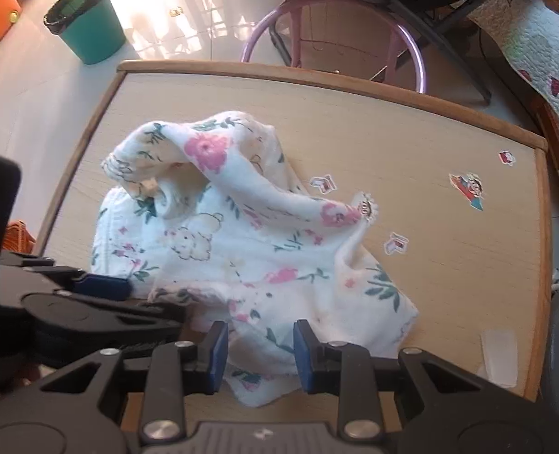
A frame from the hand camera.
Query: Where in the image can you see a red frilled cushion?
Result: not in this picture
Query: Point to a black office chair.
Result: not in frame
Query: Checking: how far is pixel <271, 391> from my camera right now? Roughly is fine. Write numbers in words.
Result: twenty-two centimetres
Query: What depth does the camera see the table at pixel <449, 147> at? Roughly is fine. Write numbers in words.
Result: twenty-nine centimetres
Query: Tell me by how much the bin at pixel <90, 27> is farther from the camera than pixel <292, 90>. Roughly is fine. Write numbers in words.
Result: fifty-three centimetres
